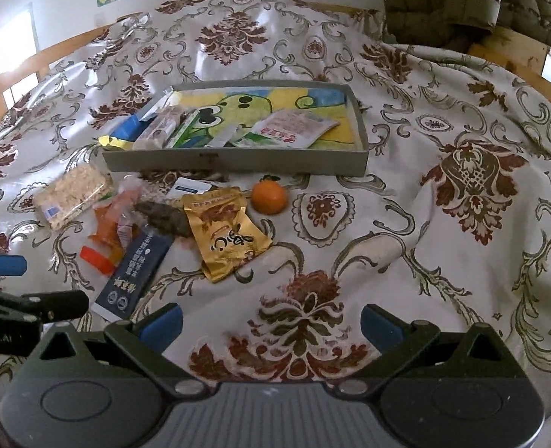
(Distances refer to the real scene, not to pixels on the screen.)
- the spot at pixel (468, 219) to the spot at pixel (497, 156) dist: 0.08 meters
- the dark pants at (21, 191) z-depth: can't see any dark pants
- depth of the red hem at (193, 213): not in frame
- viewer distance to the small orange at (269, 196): 0.27 meters
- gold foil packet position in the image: (227, 229)
